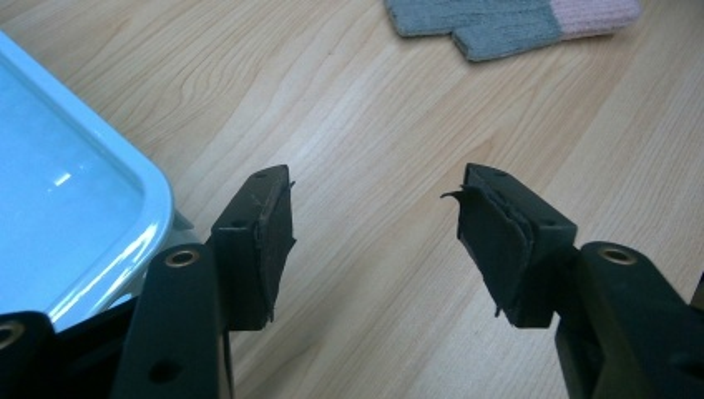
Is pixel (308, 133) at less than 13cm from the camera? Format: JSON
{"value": false}

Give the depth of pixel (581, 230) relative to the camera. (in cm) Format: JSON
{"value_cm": 18.6}

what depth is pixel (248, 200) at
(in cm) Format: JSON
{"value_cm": 8.7}

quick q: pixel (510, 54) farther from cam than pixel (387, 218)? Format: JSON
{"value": true}

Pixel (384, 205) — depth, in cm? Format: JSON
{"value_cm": 18.9}

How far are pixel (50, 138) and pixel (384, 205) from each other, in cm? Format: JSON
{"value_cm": 19.0}

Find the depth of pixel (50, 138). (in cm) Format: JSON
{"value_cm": 20.1}

